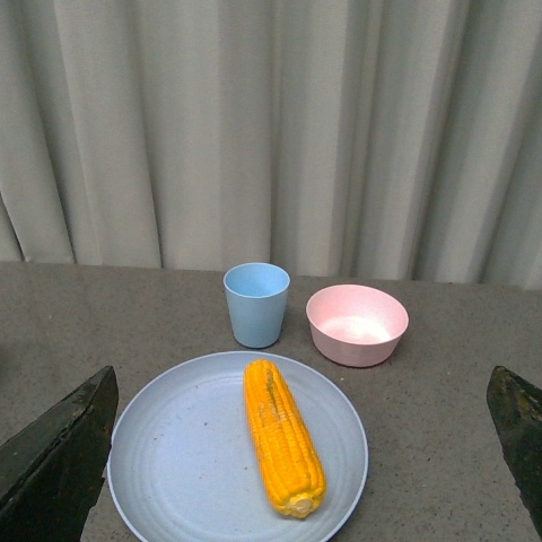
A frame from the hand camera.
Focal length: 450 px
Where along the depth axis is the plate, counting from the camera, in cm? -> 39.1 cm
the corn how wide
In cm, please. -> 4.7 cm
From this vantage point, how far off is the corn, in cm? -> 34.7 cm
